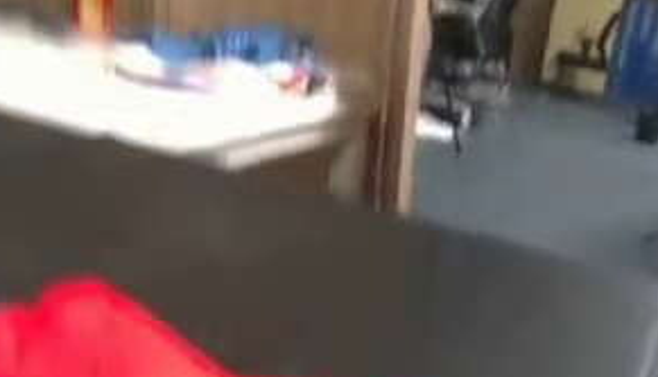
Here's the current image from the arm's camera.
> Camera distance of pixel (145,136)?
The camera is 864 millimeters from pixel (145,136).
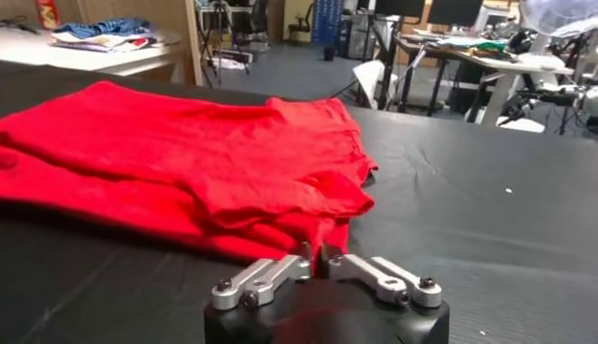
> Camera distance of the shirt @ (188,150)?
The camera is 382 millimeters from the shirt @ (188,150).
